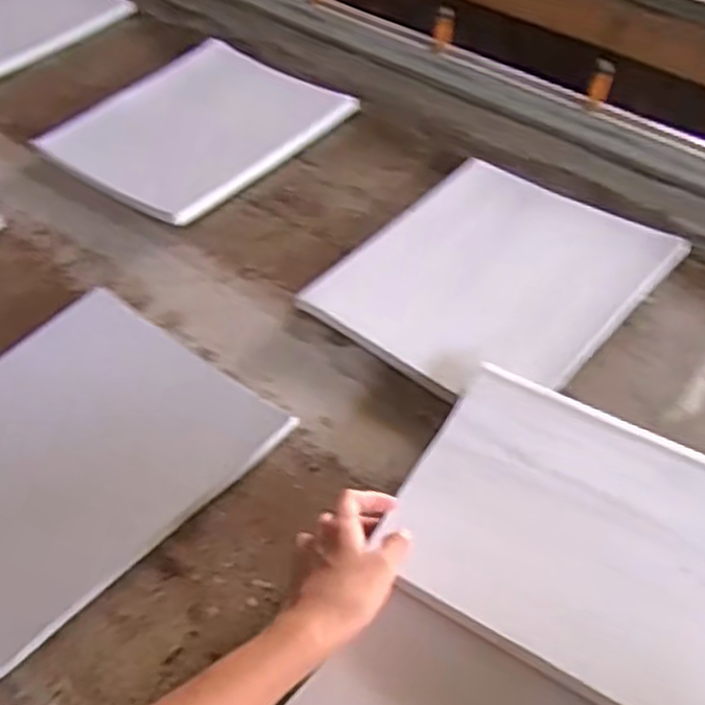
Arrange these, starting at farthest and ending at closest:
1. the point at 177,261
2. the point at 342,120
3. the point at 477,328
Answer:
the point at 342,120, the point at 177,261, the point at 477,328

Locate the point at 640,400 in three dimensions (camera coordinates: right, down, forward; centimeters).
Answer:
(22.5, 4.0, 63.5)

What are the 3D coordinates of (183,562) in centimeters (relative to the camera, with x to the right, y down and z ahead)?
(-11.9, 14.7, 52.7)

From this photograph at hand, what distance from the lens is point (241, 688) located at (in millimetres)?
361

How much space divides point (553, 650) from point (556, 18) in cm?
113.1

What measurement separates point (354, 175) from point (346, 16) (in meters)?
0.29

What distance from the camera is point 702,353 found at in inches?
26.34

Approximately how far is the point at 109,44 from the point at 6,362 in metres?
0.57

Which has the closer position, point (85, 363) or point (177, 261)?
point (85, 363)

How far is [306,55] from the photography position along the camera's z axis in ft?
3.27

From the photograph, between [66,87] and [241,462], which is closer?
[241,462]

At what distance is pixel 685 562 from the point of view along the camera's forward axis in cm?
51.1

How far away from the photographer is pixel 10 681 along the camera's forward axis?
0.46 meters

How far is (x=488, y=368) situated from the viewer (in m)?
0.62

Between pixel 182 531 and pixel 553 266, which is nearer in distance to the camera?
pixel 182 531

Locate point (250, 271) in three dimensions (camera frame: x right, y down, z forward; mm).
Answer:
(-96, -74, 731)

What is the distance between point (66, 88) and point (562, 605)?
0.82m

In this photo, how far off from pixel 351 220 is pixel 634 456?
1.180 ft

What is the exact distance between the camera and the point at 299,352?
65.8 cm

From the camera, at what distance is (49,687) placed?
1.524ft

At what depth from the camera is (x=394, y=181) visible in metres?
0.83

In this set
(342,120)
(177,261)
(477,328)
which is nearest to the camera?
(477,328)
